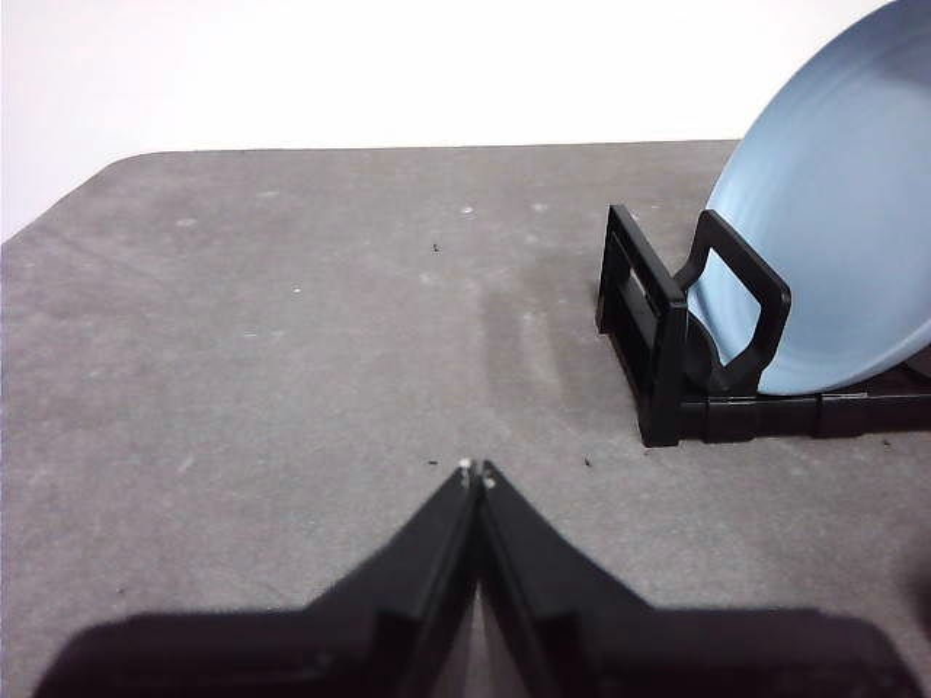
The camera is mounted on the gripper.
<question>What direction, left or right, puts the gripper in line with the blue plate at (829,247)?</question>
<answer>right</answer>
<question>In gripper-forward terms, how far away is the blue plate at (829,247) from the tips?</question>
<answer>22.8cm</answer>
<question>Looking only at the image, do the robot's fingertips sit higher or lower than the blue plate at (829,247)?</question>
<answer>lower</answer>
